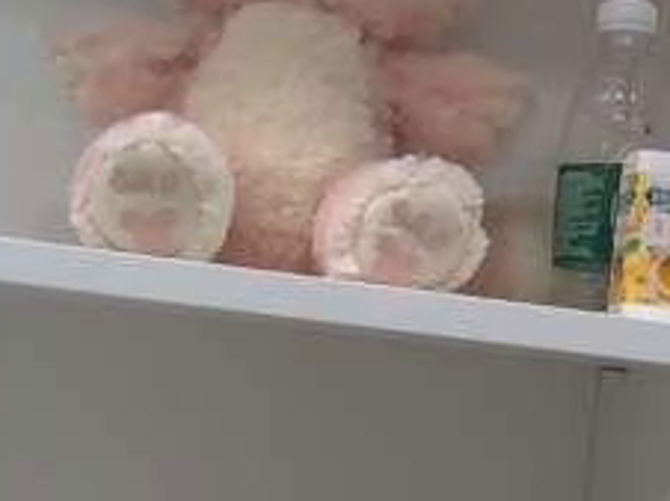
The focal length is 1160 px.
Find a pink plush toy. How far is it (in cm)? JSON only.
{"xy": [294, 128], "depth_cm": 56.9}
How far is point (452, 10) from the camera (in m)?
0.647
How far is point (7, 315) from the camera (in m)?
0.693
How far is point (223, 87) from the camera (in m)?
0.581
